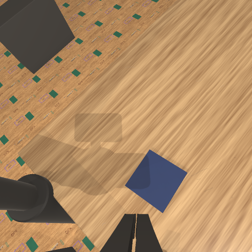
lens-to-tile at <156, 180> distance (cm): 40.1
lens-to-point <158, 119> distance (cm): 45.7
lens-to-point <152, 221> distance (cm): 37.8
